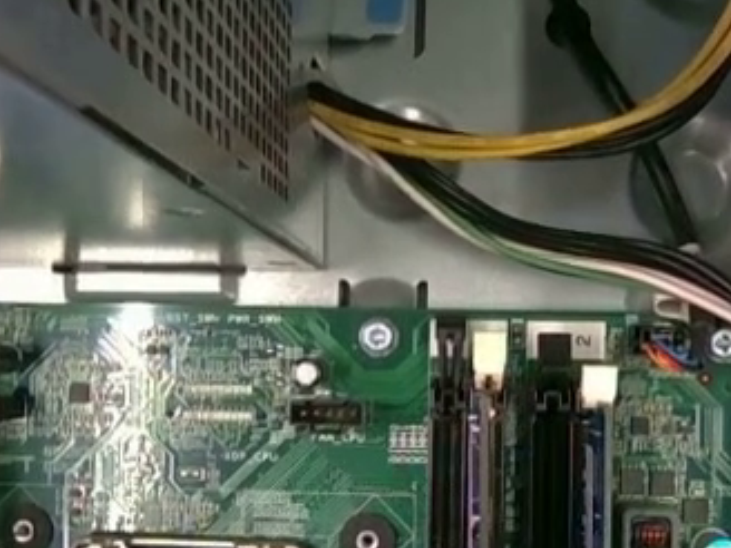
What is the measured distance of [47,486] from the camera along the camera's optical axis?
0.631ft

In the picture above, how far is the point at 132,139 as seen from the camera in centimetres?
9.0

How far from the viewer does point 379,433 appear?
18.5 cm

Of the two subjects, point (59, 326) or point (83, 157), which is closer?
point (83, 157)

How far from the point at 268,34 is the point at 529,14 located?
77 millimetres

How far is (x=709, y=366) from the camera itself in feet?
0.588

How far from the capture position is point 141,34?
0.300ft

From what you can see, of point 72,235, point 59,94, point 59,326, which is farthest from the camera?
point 59,326

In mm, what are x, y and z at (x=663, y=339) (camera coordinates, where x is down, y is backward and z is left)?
(14, -180, -62)

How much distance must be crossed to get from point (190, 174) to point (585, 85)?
0.117m

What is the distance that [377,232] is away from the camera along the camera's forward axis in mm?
199

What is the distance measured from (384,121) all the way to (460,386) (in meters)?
0.055

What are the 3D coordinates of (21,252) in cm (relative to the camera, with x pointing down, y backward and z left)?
(-0.4, -17.6, 6.6)

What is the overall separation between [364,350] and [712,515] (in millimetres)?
80

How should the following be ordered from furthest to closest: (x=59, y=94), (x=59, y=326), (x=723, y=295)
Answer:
(x=59, y=326), (x=723, y=295), (x=59, y=94)

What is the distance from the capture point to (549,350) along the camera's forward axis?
6.86 inches

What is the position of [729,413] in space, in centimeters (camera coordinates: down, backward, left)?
(2.9, -17.8, -7.6)

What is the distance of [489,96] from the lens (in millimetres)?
200

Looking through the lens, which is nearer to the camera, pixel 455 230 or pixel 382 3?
pixel 455 230

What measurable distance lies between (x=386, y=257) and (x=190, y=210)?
7.8 centimetres

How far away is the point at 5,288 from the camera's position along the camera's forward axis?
0.202 m

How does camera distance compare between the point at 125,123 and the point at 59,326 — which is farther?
the point at 59,326

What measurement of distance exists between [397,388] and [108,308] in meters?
0.065
